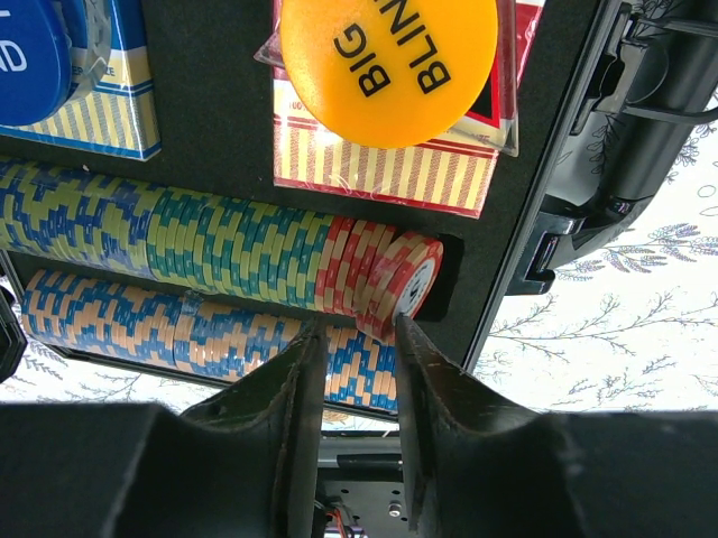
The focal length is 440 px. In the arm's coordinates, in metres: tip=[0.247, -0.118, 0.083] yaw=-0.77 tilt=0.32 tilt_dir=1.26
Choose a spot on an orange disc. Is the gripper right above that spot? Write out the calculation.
Orange disc: at (387, 72)
Spot straight below the gripper: (360, 325)
Error right in the picture ~ 0.008 m
Error up in the picture ~ 0.081 m
Picture right, in the arm's axes = (cos(yaw), sin(yaw)) = (cos(-0.77), sin(-0.77)) = (0.718, -0.696)
Picture up, in the arm's axes = (-sin(yaw), cos(yaw)) = (0.696, 0.718)
Move = error right * picture right + error up * picture up = 0.008 * (0.718, -0.696) + 0.081 * (0.696, 0.718) = (0.062, 0.053) m
Goal = tip + move = (0.247, -0.118) + (0.062, 0.053) = (0.309, -0.065) m
Length of the move = sqrt(0.062**2 + 0.053**2) = 0.082 m
Lined up (within 0.02 m)? 0.082 >= 0.02, so no
